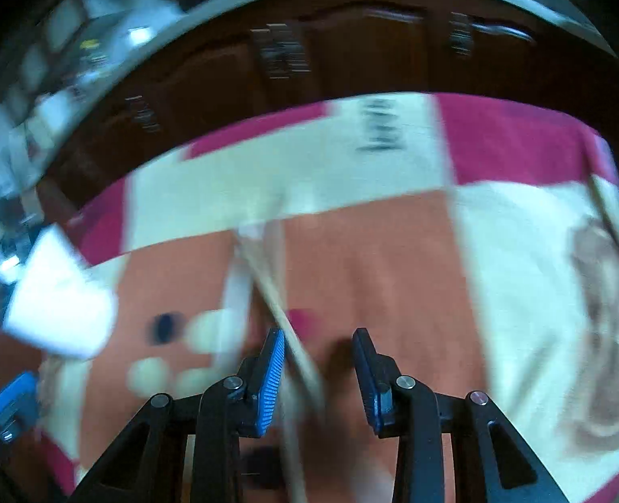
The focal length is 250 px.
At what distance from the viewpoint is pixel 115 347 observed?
16.9 cm

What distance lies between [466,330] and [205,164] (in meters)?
0.258

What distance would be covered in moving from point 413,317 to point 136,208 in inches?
12.28

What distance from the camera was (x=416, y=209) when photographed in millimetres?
165

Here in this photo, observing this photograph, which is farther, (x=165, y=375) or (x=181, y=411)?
(x=165, y=375)

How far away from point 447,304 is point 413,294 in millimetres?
21

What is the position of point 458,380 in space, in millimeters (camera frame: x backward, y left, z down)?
(-97, -76, 64)

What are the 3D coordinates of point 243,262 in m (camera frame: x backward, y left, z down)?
(-0.182, 0.050, 0.008)

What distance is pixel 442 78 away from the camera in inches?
16.93

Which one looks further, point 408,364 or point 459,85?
point 459,85

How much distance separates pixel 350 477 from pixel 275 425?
5.0 centimetres

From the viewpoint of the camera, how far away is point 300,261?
0.169m

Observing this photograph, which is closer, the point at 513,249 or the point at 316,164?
the point at 513,249

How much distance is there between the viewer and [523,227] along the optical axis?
0.132 metres

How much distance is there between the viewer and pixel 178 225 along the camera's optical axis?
22.8 cm

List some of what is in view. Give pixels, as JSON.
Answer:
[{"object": "holder", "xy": [58, 305]}]

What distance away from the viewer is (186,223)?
0.226 m

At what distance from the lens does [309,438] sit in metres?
0.100
